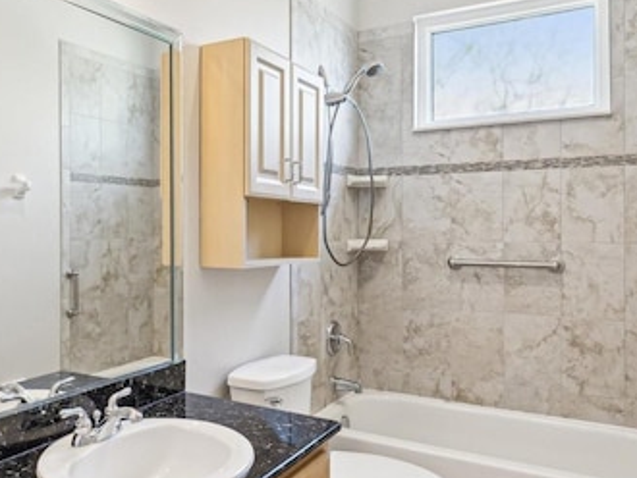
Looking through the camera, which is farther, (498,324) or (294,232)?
(498,324)

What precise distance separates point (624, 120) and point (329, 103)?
134 centimetres

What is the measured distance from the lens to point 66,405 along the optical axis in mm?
1479

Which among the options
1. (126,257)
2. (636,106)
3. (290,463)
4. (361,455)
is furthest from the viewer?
(636,106)

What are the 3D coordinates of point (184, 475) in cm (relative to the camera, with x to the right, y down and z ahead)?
(-34, 59, 146)

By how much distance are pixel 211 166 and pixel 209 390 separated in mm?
802

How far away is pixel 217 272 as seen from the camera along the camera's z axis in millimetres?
2162

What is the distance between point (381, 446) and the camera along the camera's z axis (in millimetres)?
2591

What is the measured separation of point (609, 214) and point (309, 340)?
58.6 inches

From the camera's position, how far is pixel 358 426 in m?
3.11

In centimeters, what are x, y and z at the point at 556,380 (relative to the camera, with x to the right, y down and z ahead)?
(111, 68, 301)

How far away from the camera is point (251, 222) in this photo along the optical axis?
2314 millimetres

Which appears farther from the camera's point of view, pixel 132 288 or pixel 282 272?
pixel 282 272

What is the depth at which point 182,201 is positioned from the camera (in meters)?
1.97

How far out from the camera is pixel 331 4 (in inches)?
123

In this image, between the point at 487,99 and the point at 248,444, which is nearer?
the point at 248,444

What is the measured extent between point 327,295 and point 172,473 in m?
1.61

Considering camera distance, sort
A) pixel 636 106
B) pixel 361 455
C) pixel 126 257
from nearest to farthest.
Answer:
pixel 126 257
pixel 361 455
pixel 636 106

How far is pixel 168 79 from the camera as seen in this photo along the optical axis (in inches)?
75.8

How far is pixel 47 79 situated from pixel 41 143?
17 centimetres

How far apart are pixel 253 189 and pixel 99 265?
1.94 ft

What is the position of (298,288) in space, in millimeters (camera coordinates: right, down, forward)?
(-105, 226, 2722)

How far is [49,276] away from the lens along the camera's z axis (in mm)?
1511
